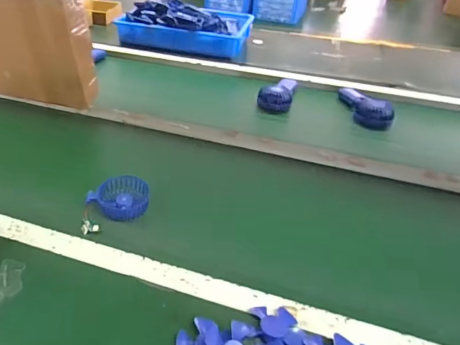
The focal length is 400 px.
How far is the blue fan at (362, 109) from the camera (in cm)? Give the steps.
Opposite edges: (337, 94), (394, 115)
True size ≈ 16.0 cm
Size in the image = √((394 − 337)² + (115 − 94)²) = 61 px
Depth = focal length × true size / size in the image = 400 × 16.0 / 61 = 104.9 cm
